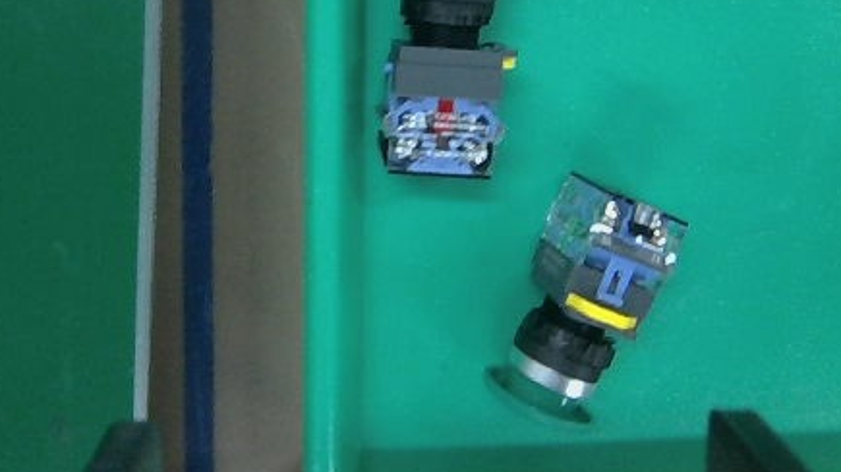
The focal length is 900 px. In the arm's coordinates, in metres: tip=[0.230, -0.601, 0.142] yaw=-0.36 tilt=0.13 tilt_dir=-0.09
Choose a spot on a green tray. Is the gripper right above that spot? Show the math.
Green tray: pixel (737, 6)
Going straight down, the gripper lands at: (350, 263)
Offset right in the image ≈ 0.135 m
Offset up in the image ≈ 0.080 m
Image right, in the arm's axes = (cos(yaw), sin(yaw)) = (cos(-0.36), sin(-0.36)) = (0.936, -0.352)
Image up, in the arm's axes = (-sin(yaw), cos(yaw)) = (0.352, 0.936)
Move = offset right × image right + offset up × image up = 0.135 × (0.936, -0.352) + 0.080 × (0.352, 0.936) = (0.155, 0.027) m
Target = tip + move = (0.230, -0.601) + (0.155, 0.027) = (0.385, -0.574) m
Length of the move = √(0.155² + 0.027²) = 0.157 m
Lined up (within 0.02 m)? 0.157 ≥ 0.02, so no
